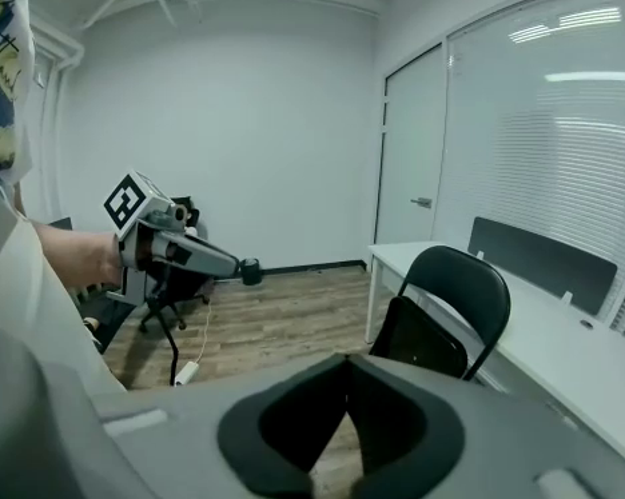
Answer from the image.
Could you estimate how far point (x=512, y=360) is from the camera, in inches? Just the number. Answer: 13.1
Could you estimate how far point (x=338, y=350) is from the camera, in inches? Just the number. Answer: 53.5
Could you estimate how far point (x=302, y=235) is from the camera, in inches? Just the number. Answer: 94.4
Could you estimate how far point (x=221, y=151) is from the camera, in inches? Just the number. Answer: 76.9
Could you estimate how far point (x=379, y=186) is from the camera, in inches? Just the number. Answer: 85.2
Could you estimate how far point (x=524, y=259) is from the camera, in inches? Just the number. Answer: 26.0
